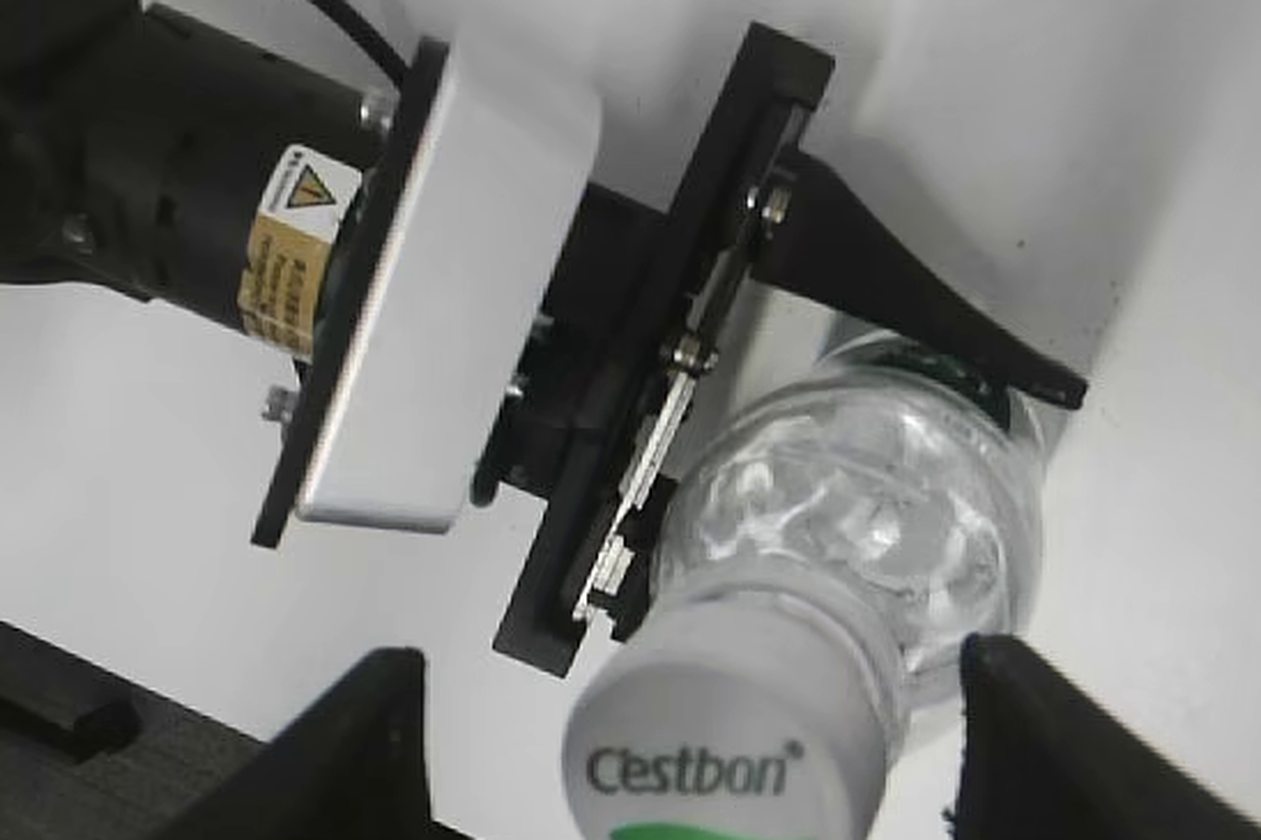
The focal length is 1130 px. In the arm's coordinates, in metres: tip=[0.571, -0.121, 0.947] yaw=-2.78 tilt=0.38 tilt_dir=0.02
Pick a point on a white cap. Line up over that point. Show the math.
White cap: at (723, 758)
Where the gripper would land: (694, 733)
Offset right in the image ≈ 0.007 m
Offset up in the image ≈ 0.005 m, after correcting for the viewing angle (in raw pixels, the point is below the landing spot)
Image right, in the arm's axes = (cos(yaw), sin(yaw)) = (cos(-2.78), sin(-2.78)) = (-0.935, -0.354)
Image up, in the arm's axes = (-sin(yaw), cos(yaw)) = (0.354, -0.935)
Move = offset right × image right + offset up × image up = 0.007 × (-0.935, -0.354) + 0.005 × (0.354, -0.935) = (-0.005, -0.007) m
Goal = tip + move = (0.571, -0.121) + (-0.005, -0.007) = (0.566, -0.128) m
Length of the move = √((-0.005)² + (-0.007)²) = 0.009 m
Lined up to begin with (within 0.02 m)? 0.009 < 0.02, so yes
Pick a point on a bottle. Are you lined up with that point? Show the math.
Bottle: at (854, 528)
Where the gripper would land: (694, 733)
Offset right in the image ≈ 0.009 m
Offset up in the image ≈ 0.013 m
Image right, in the arm's axes = (cos(yaw), sin(yaw)) = (cos(-2.78), sin(-2.78)) = (-0.935, -0.354)
Image up, in the arm's axes = (-sin(yaw), cos(yaw)) = (0.354, -0.935)
Move = offset right × image right + offset up × image up = 0.009 × (-0.935, -0.354) + 0.013 × (0.354, -0.935) = (-0.004, -0.015) m
Goal = tip + move = (0.571, -0.121) + (-0.004, -0.015) = (0.567, -0.136) m
Length of the move = √((-0.004)² + (-0.015)²) = 0.016 m
Lined up (within 0.02 m)? 0.016 < 0.02, so yes
